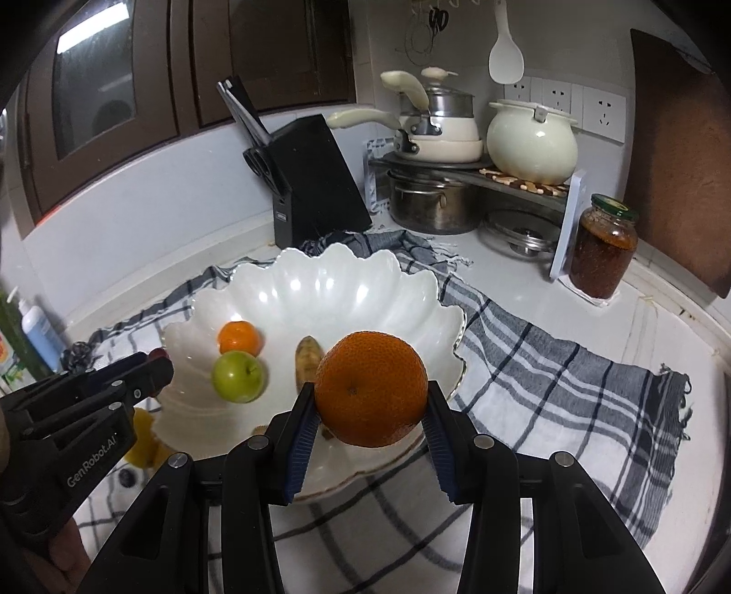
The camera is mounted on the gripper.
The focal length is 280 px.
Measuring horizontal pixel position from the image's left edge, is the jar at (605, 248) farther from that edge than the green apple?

yes

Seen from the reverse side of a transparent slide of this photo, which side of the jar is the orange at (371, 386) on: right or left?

right

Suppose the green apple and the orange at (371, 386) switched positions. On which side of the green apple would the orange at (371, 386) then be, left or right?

left

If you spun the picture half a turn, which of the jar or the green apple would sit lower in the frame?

the jar

